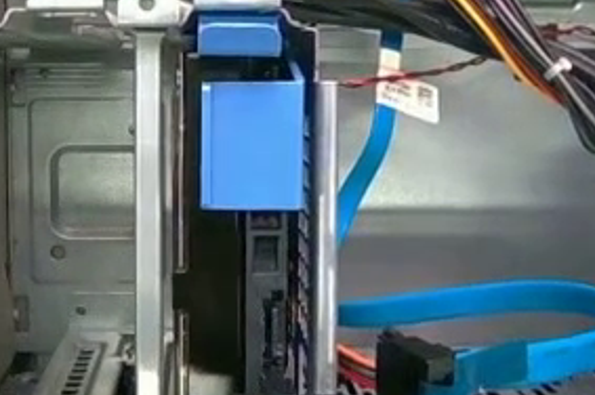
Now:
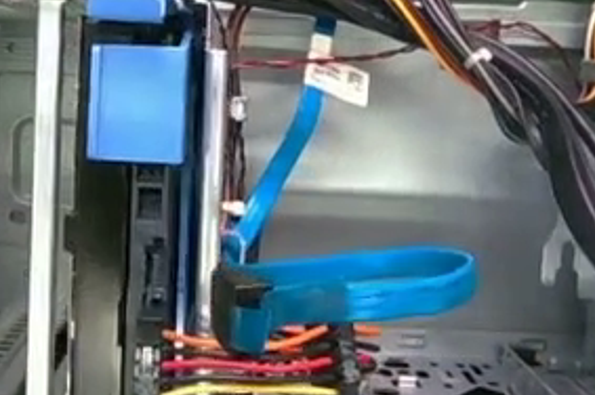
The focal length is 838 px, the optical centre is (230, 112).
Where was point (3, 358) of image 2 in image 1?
out of view
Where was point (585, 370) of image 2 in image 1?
out of view
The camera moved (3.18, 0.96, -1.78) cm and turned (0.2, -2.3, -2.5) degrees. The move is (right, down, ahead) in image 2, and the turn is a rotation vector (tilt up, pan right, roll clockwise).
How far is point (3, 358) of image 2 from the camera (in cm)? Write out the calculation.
Match in image 1: out of view, so can't triangulate
Depth: about 26.9 cm
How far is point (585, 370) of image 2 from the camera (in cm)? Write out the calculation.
Match in image 1: out of view, so can't triangulate
Depth: about 33.0 cm
